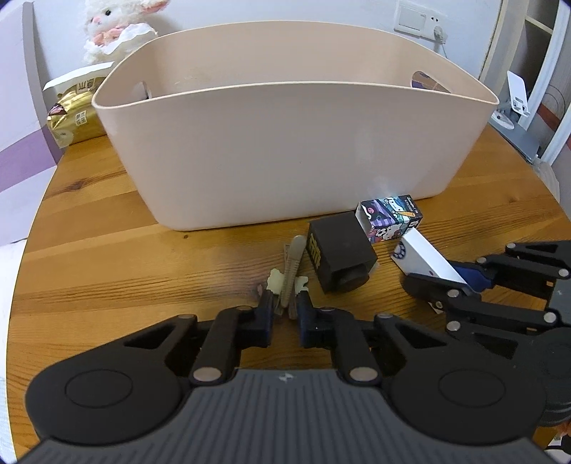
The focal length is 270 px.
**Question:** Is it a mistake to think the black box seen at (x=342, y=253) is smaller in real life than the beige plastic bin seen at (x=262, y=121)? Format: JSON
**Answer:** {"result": "no"}

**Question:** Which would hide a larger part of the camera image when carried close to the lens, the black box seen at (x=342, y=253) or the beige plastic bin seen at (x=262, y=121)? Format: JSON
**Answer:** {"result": "the beige plastic bin"}

